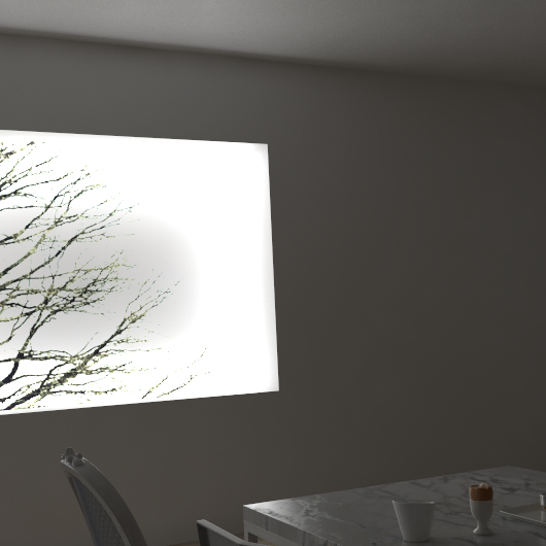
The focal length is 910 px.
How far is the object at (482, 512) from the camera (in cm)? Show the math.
Edge pixels: (480, 483), (482, 535)
Physical span ≈ 11.0 cm
Span in pixels = sqrt((482 - 480)^2 + (535 - 483)^2) = 52 px
Depth = focal length * physical span / span in pixels = 910 * 11.0 / 52 = 192.5 cm
